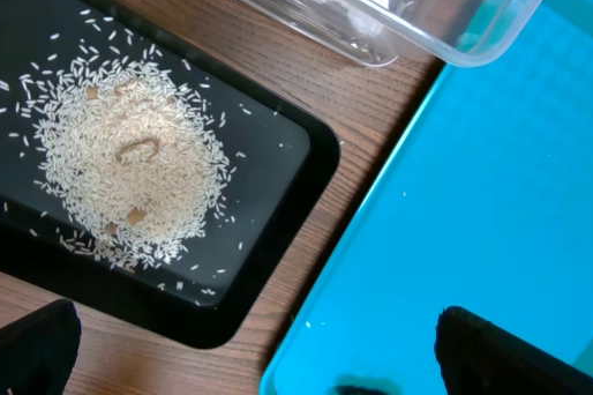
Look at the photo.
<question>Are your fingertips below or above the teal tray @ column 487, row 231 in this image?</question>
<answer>below</answer>
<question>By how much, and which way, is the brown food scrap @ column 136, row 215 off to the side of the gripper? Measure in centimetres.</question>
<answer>left 9.0 centimeters</answer>
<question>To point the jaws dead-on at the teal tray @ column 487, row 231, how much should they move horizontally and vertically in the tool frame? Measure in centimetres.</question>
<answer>right 19.3 centimeters; down 10.0 centimeters</answer>
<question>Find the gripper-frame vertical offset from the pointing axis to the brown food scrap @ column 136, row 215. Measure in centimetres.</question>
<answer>down 6.7 centimeters</answer>
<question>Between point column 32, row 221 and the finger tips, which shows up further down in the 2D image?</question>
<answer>the finger tips</answer>
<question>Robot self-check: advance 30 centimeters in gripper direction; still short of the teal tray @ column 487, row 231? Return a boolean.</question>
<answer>false</answer>
